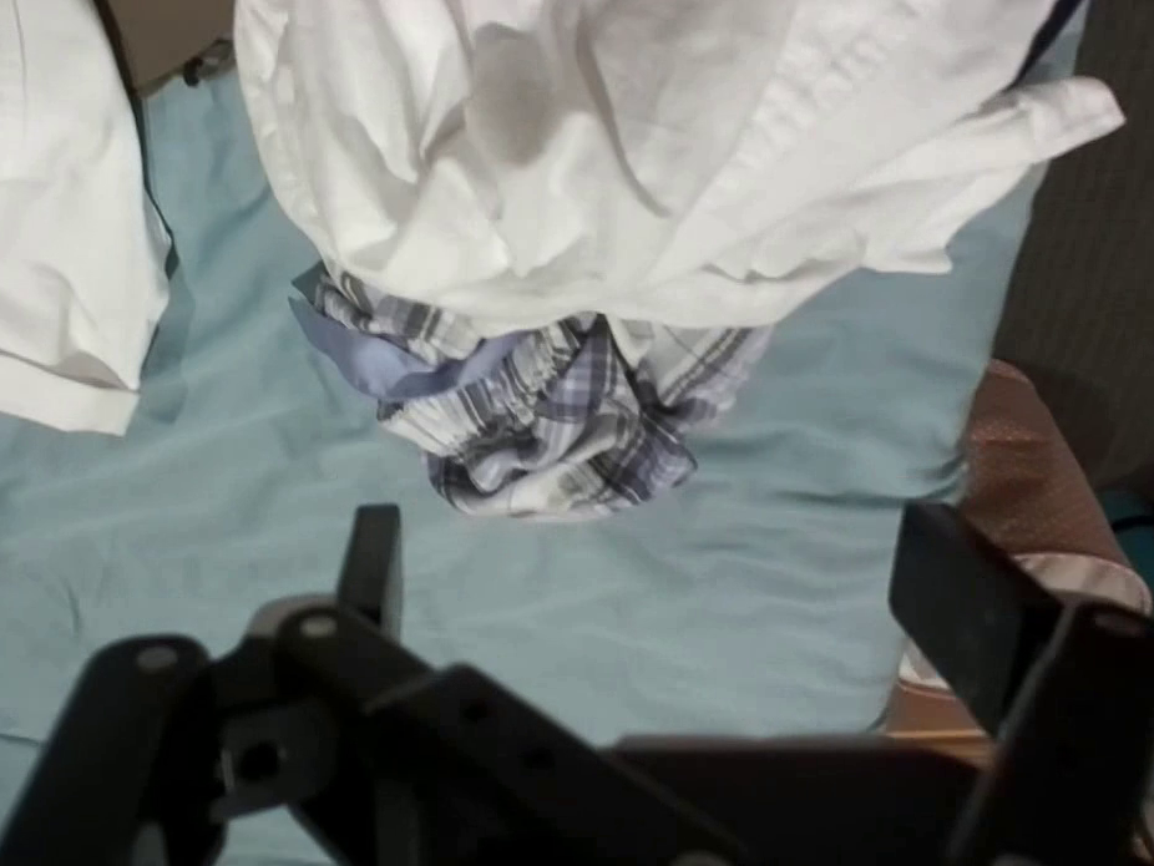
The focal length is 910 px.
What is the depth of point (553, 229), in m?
0.356
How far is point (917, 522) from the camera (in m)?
0.152
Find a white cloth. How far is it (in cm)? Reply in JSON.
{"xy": [546, 160], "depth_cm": 33.6}
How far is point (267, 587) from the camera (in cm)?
75.3
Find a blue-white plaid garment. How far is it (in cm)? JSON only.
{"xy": [552, 440], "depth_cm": 45.2}
